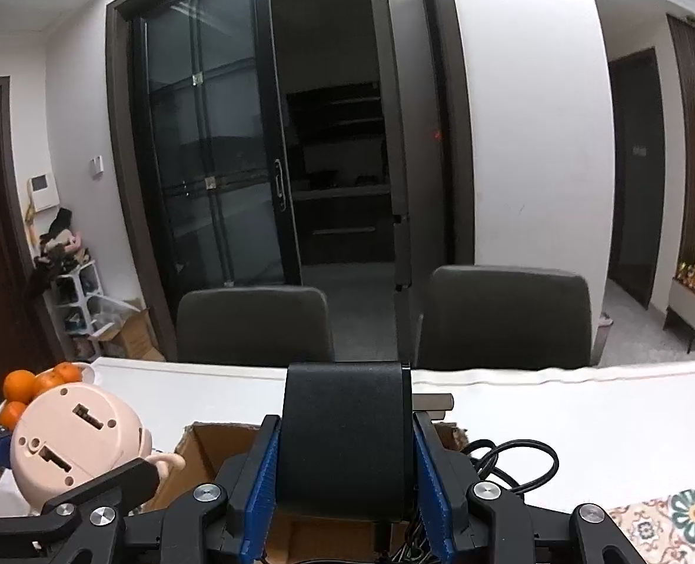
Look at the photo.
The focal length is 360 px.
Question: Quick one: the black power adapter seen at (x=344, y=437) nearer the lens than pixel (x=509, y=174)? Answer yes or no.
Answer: yes

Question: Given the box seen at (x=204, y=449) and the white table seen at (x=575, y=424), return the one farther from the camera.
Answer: the white table

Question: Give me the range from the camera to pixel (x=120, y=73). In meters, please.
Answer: 1.303 m

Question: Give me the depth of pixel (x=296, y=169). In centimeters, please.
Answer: 337.1 cm

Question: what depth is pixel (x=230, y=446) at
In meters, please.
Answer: 0.279 m

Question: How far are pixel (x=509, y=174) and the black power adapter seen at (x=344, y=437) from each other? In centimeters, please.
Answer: 131.2 cm

